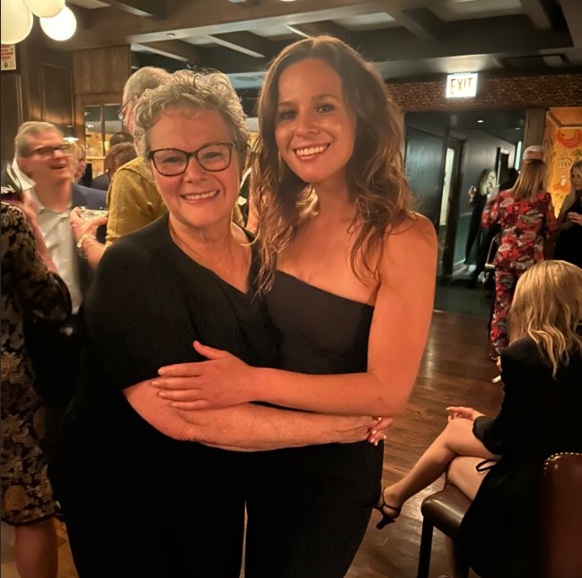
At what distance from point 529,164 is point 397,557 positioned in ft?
9.92

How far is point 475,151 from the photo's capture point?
27.5 ft

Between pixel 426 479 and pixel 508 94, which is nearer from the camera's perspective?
pixel 426 479

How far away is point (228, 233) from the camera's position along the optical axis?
1.08 m

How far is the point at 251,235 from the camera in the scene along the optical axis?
1180mm

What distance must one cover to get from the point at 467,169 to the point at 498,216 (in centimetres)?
401

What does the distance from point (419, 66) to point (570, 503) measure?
5012 mm

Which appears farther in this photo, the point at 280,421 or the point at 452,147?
the point at 452,147

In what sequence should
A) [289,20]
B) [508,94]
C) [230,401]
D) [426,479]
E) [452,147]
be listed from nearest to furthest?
1. [230,401]
2. [426,479]
3. [289,20]
4. [508,94]
5. [452,147]

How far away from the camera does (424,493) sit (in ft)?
8.34

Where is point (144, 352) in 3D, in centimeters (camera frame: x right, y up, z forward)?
(-25, -11, 94)

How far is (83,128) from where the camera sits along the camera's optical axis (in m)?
5.33

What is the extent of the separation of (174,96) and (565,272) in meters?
1.32

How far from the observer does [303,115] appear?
104cm

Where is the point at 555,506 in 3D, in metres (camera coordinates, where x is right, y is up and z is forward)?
(0.53, -0.43, 1.11)

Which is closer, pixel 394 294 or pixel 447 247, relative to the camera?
pixel 394 294

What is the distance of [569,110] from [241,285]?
6.23 meters

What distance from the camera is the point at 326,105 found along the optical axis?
1.04 m

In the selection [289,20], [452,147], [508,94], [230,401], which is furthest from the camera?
[452,147]

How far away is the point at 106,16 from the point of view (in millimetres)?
4590

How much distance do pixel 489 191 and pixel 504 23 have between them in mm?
3722

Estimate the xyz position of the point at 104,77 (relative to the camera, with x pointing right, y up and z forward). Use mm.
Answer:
(-1750, 1982, 5246)

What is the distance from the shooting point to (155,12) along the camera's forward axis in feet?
13.8
